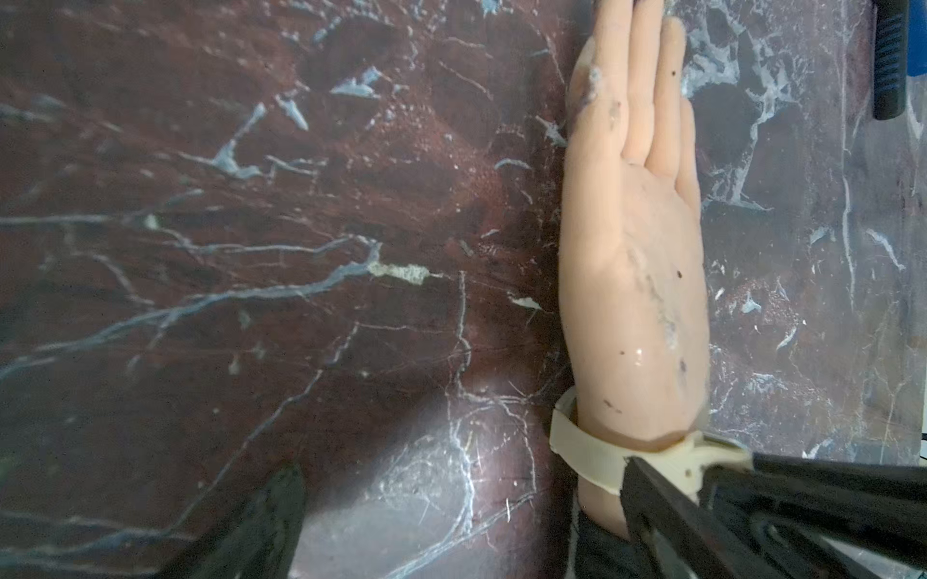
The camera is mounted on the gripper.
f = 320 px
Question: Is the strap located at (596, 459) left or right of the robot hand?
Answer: right

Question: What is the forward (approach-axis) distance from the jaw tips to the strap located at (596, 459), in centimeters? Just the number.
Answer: 1.4

